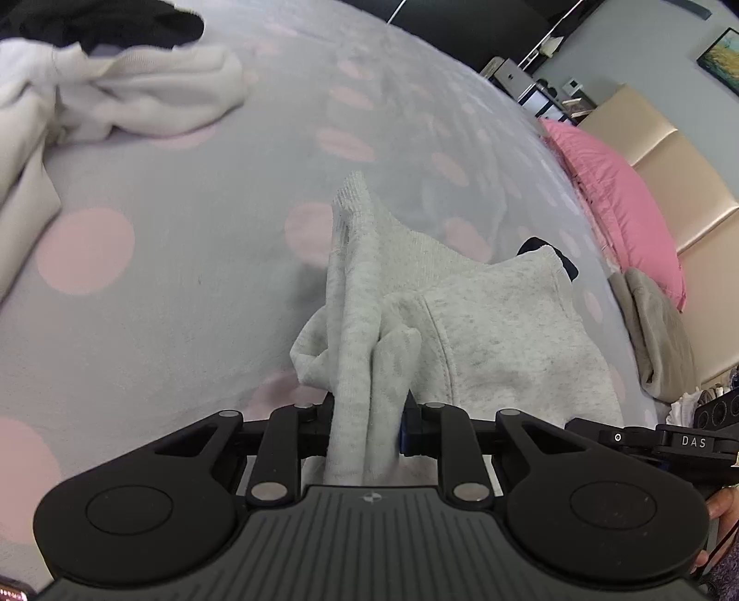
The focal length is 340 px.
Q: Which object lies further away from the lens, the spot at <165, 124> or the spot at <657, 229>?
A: Looks like the spot at <657, 229>.
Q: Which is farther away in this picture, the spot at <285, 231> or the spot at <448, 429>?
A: The spot at <285, 231> is deeper.
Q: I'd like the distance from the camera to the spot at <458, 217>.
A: I'd say 0.393 metres.
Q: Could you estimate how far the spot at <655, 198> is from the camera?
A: Somewhere near 0.970 metres.
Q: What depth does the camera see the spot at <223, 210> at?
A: Looks like 0.226 metres.
